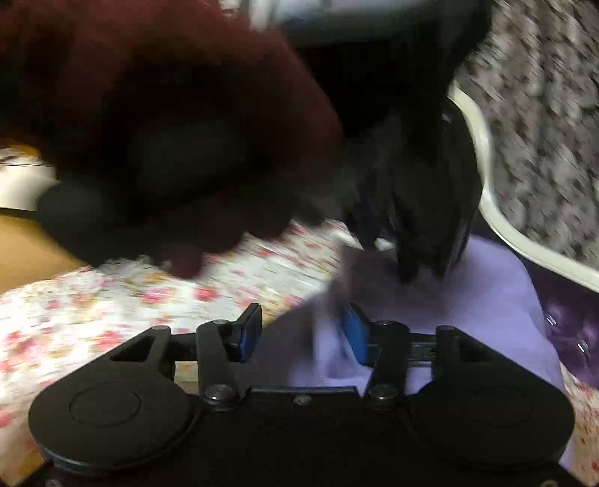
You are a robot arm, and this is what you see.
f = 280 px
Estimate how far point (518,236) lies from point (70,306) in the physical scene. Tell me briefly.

Somewhere around 29.6 in.

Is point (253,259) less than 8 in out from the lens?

No.

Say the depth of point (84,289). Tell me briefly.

8.3 in or so.

